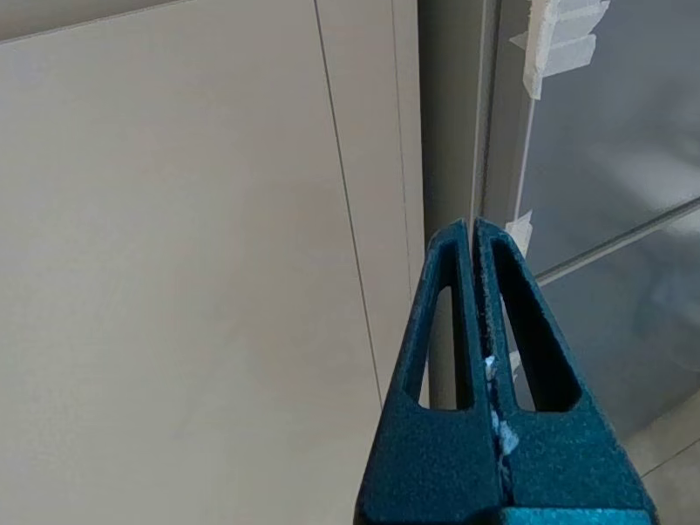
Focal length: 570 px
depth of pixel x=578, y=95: 34.2 centimetres
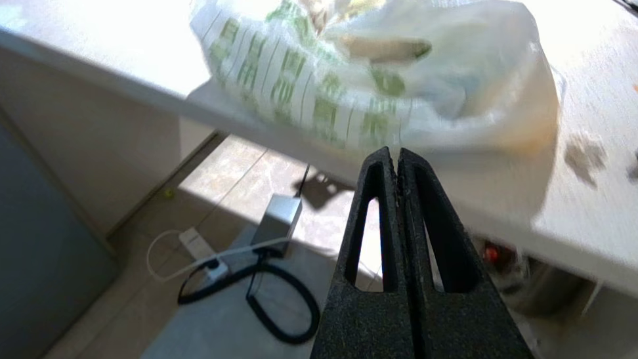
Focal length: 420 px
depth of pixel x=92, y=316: 123.4 centimetres
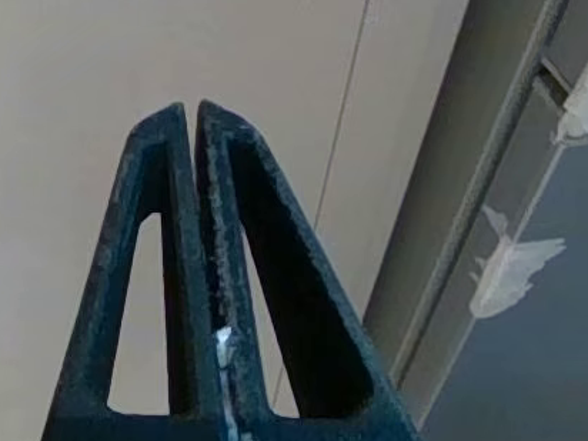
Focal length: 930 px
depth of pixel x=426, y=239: 73.7 centimetres
